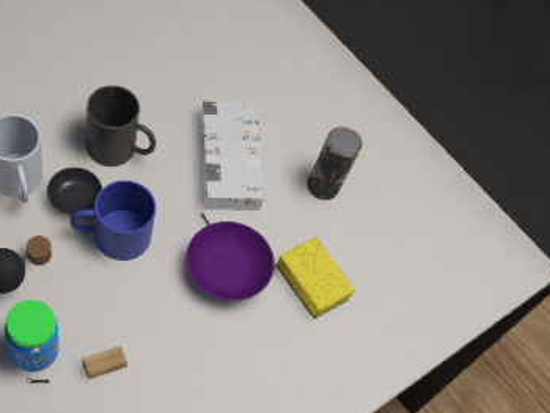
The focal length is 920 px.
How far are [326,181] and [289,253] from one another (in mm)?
133

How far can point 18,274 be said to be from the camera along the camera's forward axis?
4.194 ft

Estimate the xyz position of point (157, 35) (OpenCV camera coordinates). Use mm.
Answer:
(-203, -295, 1612)

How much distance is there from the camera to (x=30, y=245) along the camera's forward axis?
1.331 metres

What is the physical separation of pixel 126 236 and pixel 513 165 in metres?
0.611

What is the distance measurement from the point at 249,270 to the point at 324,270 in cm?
11.3

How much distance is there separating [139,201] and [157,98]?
233 millimetres

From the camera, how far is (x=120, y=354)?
1.282 meters

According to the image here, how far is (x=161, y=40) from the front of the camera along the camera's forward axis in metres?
1.608

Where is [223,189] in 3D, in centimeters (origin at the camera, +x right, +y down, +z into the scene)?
(-7.9, -2.7, 143.6)

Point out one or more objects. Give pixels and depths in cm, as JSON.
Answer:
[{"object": "mug", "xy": [113, 113], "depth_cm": 146.9}, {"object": "ball", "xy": [2, 270], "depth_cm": 126.4}, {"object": "bowl", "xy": [73, 190], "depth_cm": 142.0}, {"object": "box", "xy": [231, 156], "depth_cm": 146.9}]

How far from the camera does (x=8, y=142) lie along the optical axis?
1.401 meters

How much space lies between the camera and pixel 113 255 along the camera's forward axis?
1367 mm

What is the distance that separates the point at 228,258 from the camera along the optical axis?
1414 millimetres

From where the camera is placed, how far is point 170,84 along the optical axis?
156.5 centimetres
